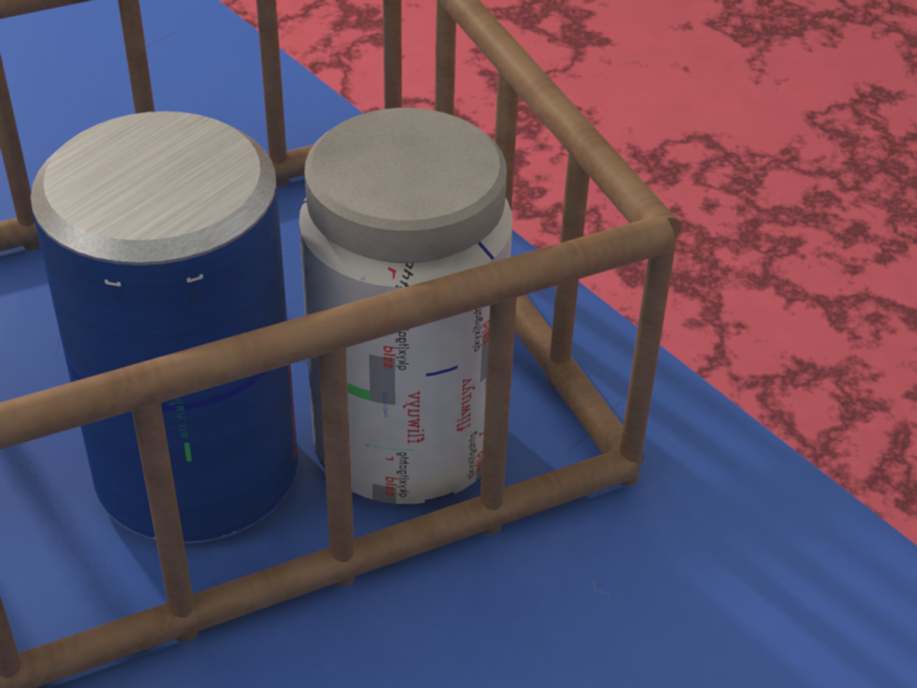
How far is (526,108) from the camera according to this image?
201.6cm

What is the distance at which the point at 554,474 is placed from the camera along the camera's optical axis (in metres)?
0.467

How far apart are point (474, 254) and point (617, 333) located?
13.8 centimetres

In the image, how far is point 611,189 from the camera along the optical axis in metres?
0.424

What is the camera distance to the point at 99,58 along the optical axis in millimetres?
660

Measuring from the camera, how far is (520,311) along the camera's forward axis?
20.63 inches

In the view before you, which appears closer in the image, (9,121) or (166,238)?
(166,238)

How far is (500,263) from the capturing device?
394 millimetres

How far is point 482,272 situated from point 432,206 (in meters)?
0.023

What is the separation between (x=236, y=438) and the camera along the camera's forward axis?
1.414 feet

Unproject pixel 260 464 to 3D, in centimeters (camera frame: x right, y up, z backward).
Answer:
(-6.0, -3.7, -44.6)

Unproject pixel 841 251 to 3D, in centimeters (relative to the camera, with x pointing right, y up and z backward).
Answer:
(47.3, 11.5, -180.8)

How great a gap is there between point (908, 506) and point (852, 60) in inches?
33.52

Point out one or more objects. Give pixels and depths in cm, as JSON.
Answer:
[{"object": "can", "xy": [165, 282], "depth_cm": 38.2}]

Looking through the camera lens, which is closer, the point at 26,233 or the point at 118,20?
the point at 26,233

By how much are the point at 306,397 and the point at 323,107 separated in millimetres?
176

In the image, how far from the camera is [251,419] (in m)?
0.431

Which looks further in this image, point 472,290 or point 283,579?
point 283,579
